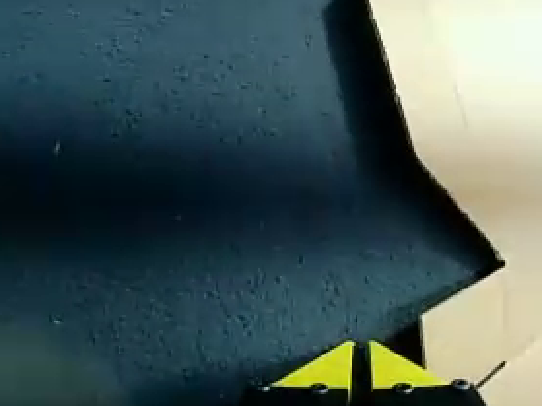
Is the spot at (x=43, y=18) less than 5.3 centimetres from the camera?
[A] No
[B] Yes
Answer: [A]
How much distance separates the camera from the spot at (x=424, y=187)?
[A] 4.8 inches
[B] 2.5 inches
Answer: [A]
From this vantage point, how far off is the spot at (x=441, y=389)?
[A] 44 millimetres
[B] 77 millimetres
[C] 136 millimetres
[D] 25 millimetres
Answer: [B]
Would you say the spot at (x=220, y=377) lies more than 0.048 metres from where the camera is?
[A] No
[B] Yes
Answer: [B]
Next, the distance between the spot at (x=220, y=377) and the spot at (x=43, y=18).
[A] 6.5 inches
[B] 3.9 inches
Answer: [B]
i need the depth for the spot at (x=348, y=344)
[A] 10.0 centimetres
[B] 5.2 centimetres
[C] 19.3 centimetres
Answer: [A]
